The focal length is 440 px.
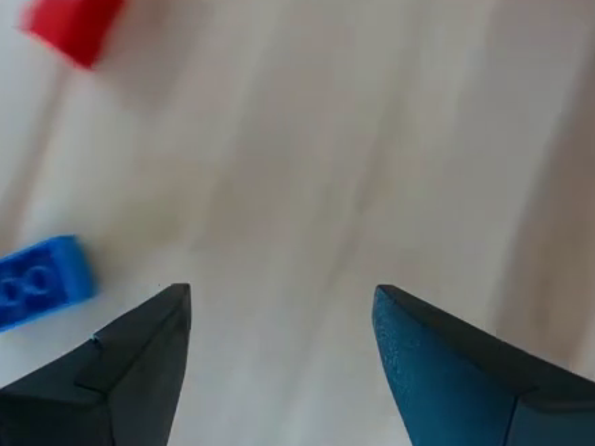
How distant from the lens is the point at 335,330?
0.203m

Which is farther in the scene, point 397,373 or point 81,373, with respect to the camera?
point 397,373

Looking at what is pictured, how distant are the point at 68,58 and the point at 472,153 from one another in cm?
18.5

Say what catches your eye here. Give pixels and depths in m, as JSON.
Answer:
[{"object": "blue block", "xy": [16, 288], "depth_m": 0.191}, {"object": "red block", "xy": [77, 14], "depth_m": 0.181}]

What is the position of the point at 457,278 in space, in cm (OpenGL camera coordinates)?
(6.9, -2.5, -20.1)

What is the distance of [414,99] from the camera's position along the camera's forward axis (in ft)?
0.659

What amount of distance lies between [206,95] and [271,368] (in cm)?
13.1

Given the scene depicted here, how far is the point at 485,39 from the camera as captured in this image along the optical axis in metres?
0.200

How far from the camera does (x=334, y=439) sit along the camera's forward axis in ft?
0.666

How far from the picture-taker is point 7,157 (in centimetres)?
20.7

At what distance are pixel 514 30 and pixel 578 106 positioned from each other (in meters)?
0.042

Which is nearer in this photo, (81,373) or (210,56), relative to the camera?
(81,373)

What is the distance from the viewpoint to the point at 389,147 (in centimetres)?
20.1

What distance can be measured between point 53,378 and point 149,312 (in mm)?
28

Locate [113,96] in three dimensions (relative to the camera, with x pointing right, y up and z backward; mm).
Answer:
(-90, 61, -205)

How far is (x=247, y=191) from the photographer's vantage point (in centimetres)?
20.3

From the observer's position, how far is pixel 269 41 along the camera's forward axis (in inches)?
7.97
